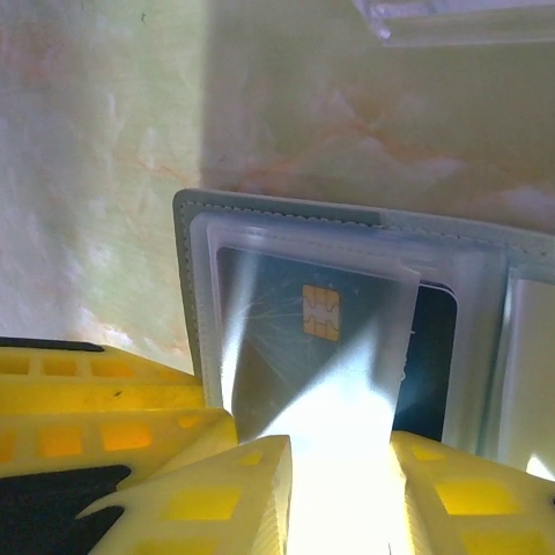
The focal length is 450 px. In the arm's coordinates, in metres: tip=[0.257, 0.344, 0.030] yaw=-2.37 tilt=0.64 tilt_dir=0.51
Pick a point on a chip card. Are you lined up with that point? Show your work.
Chip card: at (293, 347)
Spot straight below the gripper: (352, 442)
Error right in the picture ≈ -0.013 m
Error up in the picture ≈ 0.020 m
Picture right, in the arm's axes = (cos(yaw), sin(yaw)) = (cos(-2.37), sin(-2.37)) = (-0.717, -0.697)
Picture up, in the arm's axes = (-sin(yaw), cos(yaw)) = (0.697, -0.717)
Move = error right × picture right + error up × picture up = -0.013 × (-0.717, -0.697) + 0.020 × (0.697, -0.717) = (0.023, -0.005) m
Target = tip + move = (0.257, 0.344) + (0.023, -0.005) = (0.280, 0.339) m
Distance to move = √(0.023² + (-0.005)²) = 0.024 m
Lined up (within 0.02 m)? 0.024 ≥ 0.02, so no
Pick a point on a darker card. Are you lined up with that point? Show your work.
Darker card: at (434, 347)
Spot straight below the gripper: (352, 442)
Error right in the picture ≈ 0.017 m
Error up in the picture ≈ 0.026 m
Picture right, in the arm's axes = (cos(yaw), sin(yaw)) = (cos(-2.37), sin(-2.37)) = (-0.717, -0.697)
Picture up, in the arm's axes = (-sin(yaw), cos(yaw)) = (0.697, -0.717)
Move = error right × picture right + error up × picture up = 0.017 × (-0.717, -0.697) + 0.026 × (0.697, -0.717) = (0.006, -0.030) m
Target = tip + move = (0.257, 0.344) + (0.006, -0.030) = (0.263, 0.314) m
Distance to move = √(0.006² + (-0.030)²) = 0.031 m
Lined up (within 0.02 m)? 0.031 ≥ 0.02, so no
